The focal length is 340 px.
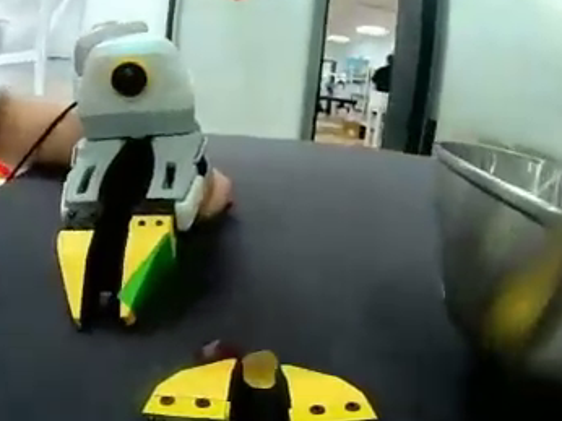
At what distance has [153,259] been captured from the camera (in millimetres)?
144

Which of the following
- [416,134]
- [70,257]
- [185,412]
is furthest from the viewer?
[416,134]

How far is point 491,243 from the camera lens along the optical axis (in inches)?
2.95

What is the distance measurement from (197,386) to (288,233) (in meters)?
0.169

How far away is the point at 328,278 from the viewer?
19.6 cm

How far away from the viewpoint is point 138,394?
0.101m

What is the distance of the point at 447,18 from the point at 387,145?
36.8 centimetres

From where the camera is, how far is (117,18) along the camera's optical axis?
1526 mm

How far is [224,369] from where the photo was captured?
9.9 centimetres

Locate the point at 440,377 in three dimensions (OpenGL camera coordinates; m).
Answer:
(0.070, -0.072, -0.125)

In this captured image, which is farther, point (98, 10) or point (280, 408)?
point (98, 10)

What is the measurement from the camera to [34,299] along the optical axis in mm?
131

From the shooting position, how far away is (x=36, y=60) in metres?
1.218

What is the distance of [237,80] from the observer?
5.468 feet

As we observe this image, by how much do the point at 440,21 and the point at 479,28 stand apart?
14.1 cm

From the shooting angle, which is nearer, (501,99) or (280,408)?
(280,408)

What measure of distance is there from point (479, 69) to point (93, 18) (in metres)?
1.918

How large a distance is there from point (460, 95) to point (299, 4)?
4.013ft

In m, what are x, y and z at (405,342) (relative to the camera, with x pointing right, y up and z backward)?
(0.060, -0.062, -0.148)

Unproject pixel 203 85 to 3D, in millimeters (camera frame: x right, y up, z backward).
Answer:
(-396, 652, -1672)

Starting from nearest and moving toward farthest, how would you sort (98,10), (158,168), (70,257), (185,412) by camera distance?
(185,412), (70,257), (158,168), (98,10)

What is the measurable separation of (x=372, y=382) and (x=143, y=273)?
4.17 inches

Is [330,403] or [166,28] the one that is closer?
[330,403]
